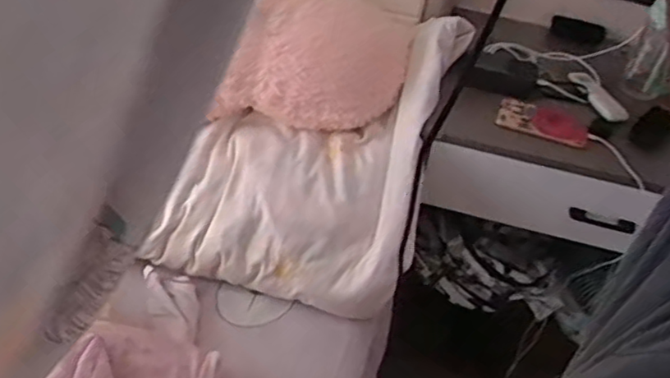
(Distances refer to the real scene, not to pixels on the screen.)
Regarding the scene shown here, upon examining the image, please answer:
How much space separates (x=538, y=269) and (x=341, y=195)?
563 mm

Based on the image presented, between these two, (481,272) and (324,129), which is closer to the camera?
(324,129)

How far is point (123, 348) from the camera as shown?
1030mm

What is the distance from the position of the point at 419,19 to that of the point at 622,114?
0.482 metres

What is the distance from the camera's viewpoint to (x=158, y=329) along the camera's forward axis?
3.609 feet

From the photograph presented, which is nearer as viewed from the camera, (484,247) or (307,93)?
(307,93)

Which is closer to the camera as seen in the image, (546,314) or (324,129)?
(324,129)

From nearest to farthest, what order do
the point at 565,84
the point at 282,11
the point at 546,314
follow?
the point at 282,11 < the point at 565,84 < the point at 546,314

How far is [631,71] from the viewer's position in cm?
145.7

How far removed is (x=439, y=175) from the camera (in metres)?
1.256

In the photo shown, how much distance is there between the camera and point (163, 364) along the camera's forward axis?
104.1 cm

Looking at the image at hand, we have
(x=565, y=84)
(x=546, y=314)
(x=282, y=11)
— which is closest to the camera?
(x=282, y=11)

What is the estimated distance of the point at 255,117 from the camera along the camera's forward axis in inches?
49.15

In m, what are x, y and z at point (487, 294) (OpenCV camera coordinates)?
(0.339, 0.235, 1.446)

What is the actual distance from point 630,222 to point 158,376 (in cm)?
88.6

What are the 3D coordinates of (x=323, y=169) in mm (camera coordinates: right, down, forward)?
(-22, -36, 1207)

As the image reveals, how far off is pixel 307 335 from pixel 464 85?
56.4 cm

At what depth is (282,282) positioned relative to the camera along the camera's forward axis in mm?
1182

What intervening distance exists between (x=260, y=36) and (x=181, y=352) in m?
0.555

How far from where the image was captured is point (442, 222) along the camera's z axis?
1.419 meters

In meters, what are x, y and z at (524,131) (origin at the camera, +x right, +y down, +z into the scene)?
(0.355, -0.107, 1.220)

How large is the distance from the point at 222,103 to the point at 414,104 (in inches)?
14.35

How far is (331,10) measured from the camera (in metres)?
1.211
